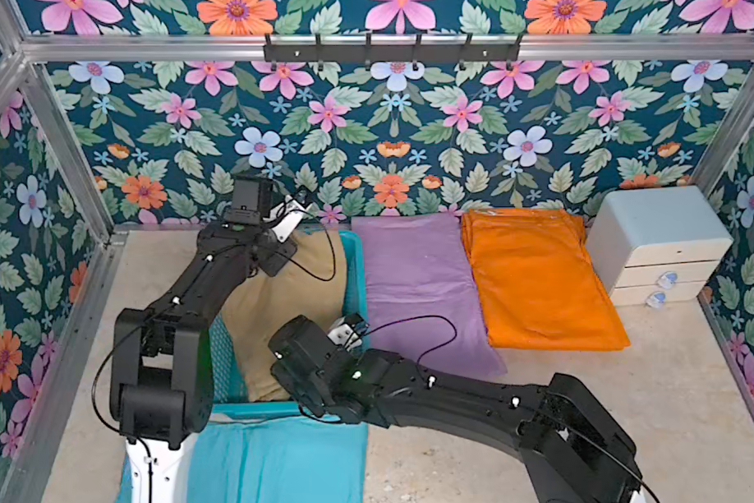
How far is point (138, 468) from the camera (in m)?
0.63
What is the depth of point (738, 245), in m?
1.08
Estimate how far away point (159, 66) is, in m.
0.99
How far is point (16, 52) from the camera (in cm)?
93.8
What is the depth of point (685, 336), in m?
1.07
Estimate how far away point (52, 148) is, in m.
1.08
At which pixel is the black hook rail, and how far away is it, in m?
(368, 53), 0.940 m
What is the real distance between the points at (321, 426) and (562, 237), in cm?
60.1
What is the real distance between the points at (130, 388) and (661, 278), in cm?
87.7
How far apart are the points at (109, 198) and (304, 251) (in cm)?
44.6
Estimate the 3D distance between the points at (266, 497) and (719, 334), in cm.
86.9
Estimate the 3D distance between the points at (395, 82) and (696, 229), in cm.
56.3
